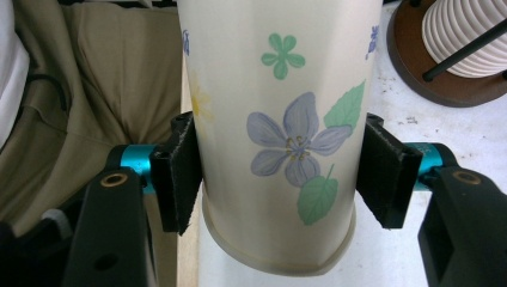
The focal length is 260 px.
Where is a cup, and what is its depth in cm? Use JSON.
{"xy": [279, 53], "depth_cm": 6.0}
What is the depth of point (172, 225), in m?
0.077
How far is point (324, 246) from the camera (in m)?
0.092
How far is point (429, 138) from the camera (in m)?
0.199
